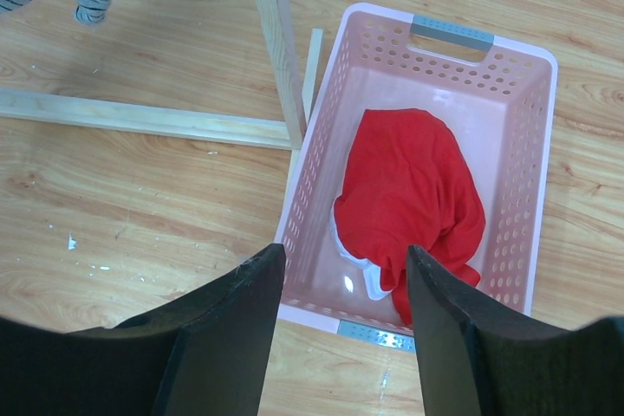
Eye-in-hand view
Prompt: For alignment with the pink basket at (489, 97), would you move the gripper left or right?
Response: That's right.

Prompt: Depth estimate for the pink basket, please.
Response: Maybe 42.3 centimetres.

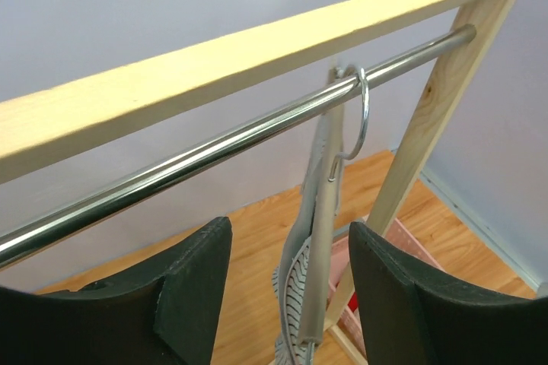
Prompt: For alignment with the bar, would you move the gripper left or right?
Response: That's left.

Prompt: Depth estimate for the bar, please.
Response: Maybe 9.0 centimetres.

